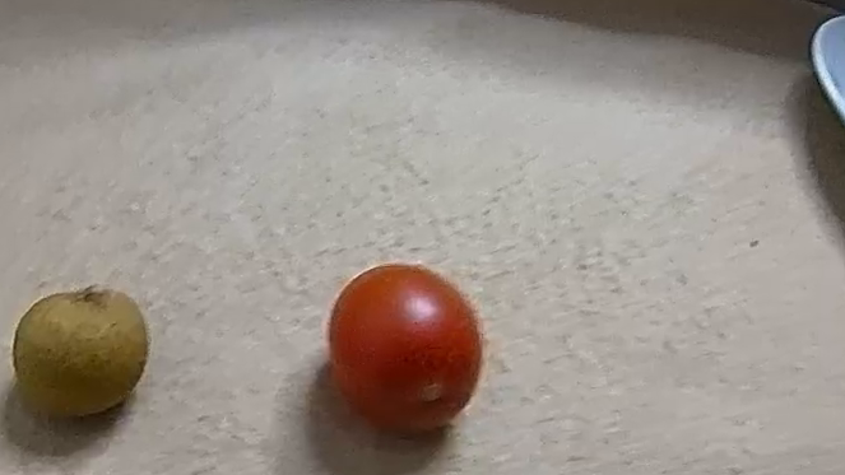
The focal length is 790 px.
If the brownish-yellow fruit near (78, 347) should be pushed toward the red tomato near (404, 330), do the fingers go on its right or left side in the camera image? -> left
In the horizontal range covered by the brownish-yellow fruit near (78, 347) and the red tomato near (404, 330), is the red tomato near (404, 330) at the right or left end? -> right
